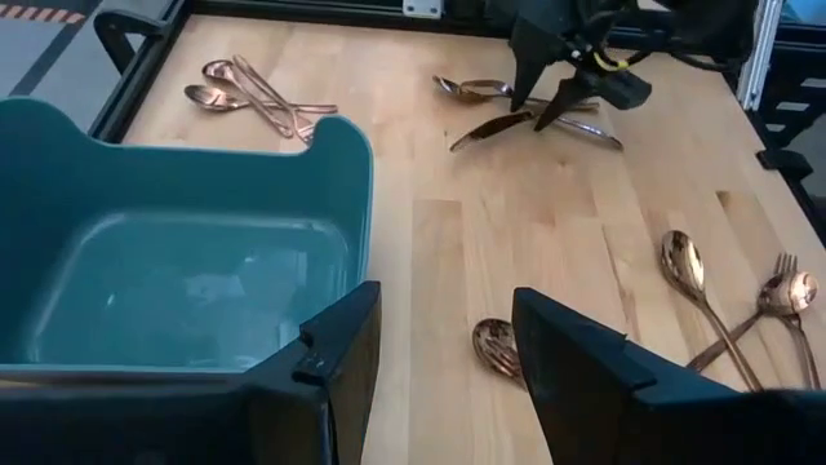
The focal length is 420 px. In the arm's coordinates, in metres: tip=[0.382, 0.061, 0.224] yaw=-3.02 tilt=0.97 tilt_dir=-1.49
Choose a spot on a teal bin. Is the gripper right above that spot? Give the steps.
Teal bin: pixel (154, 258)
Spot straight below the gripper: (410, 451)
Error right in the image ≈ -0.223 m
Error up in the image ≈ 0.143 m
Image right, in the arm's axes = (cos(yaw), sin(yaw)) = (cos(-3.02), sin(-3.02)) = (-0.993, -0.121)
Image up, in the arm's axes = (-sin(yaw), cos(yaw)) = (0.121, -0.993)
Move = error right × image right + error up × image up = -0.223 × (-0.993, -0.121) + 0.143 × (0.121, -0.993) = (0.239, -0.115) m
Target = tip + move = (0.382, 0.061) + (0.239, -0.115) = (0.621, -0.054) m
Length of the move = √(0.239² + (-0.115)²) = 0.265 m
Lined up (within 0.02 m)? 0.265 ≥ 0.02, so no
